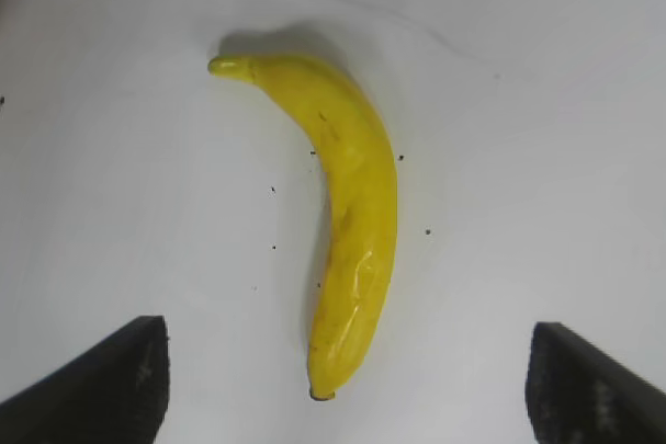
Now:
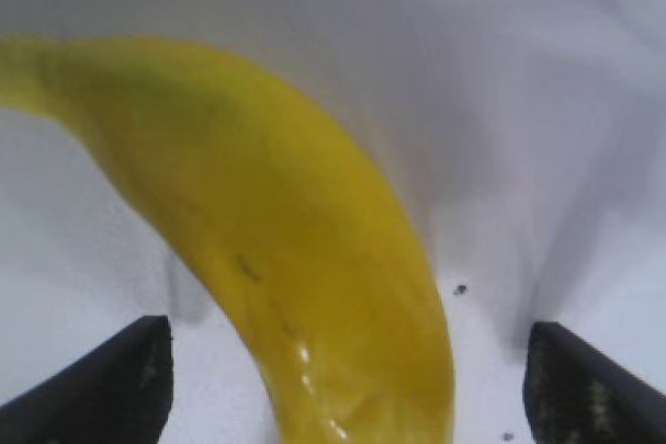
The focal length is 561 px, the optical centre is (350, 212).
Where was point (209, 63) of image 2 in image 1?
[305, 57]
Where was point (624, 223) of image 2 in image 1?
[468, 123]
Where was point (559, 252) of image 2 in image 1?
[443, 137]
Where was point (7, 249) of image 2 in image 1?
[214, 142]
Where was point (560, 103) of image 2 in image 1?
[436, 74]
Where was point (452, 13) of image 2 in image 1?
[393, 42]
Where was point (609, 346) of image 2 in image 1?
[470, 182]
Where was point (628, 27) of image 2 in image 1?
[457, 45]
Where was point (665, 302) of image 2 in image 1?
[491, 159]
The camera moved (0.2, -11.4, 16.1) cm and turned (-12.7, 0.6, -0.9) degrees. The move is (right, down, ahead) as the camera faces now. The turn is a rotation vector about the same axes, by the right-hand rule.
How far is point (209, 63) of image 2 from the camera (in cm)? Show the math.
Match in image 1: (305, 57)
Lens distortion: small
Corrected for the turn = (305, 57) rotated by (12.7, -0.6, 0.9) degrees = (298, -89)
Parallax in y = -89 − 63 = -152 px
Pixels from centre = -89 − 212 = -301 px
Depth = (focal length × move down − pixels from centre × move ahead) ÷ parallax = (561 × (-11.4) − (-301) × 16.1) ÷ (-152) = (-6395.4 − (-4846.1)) ÷ (-152) = -1549.3 ÷ (-152) = 10.2 cm
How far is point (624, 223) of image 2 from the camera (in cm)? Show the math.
Match in image 1: (468, 123)
Lens distortion: small
Corrected for the turn = (468, 123) rotated by (12.7, -0.6, 0.9) degrees = (472, -9)
Parallax in y = -9 − 223 = -232 px
Pixels from centre = -9 − 212 = -221 px
Depth = (focal length × move down − pixels from centre × move ahead) ÷ parallax = (561 × (-11.4) − (-221) × 16.1) ÷ (-232) = (-6395.4 − (-3558.1)) ÷ (-232) = -2837.3 ÷ (-232) = 12.2 cm
